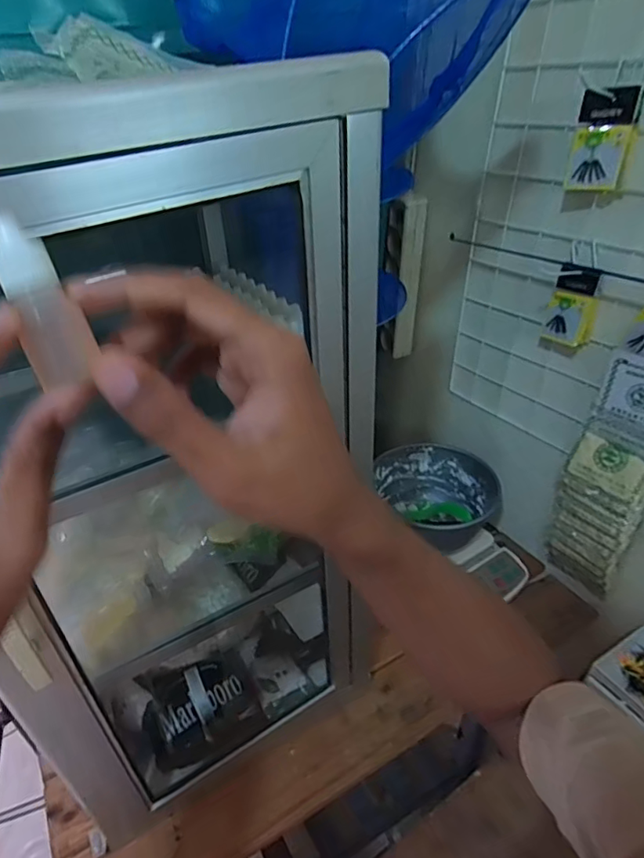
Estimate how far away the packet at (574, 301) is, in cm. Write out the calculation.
Edge pixels: (582, 266), (563, 347)
Physical size: about 10.7 cm
Apparent size = sqrt((582 - 563)^2 + (347 - 266)^2) = 83 px
Focal length: about 510 px
Distance from the camera = focal length * physical size / apparent size = 510 * 10.7 / 83 = 65.7 cm
